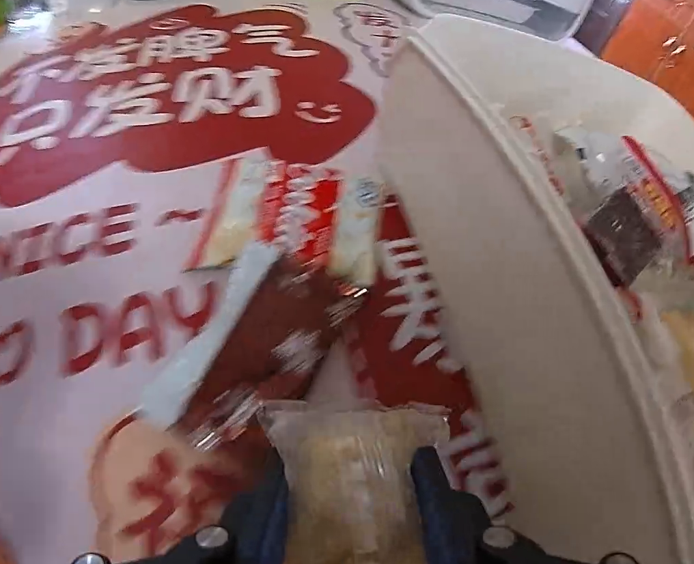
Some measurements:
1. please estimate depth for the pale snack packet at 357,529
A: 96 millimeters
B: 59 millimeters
A
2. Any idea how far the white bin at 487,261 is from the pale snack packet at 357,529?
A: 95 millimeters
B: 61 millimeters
A
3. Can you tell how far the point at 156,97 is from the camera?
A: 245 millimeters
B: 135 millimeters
A
